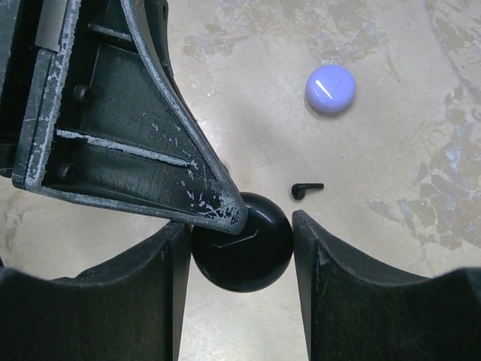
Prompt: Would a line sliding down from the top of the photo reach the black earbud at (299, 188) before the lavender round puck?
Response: no

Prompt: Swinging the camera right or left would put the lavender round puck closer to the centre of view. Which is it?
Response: right

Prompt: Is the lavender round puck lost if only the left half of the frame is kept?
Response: yes

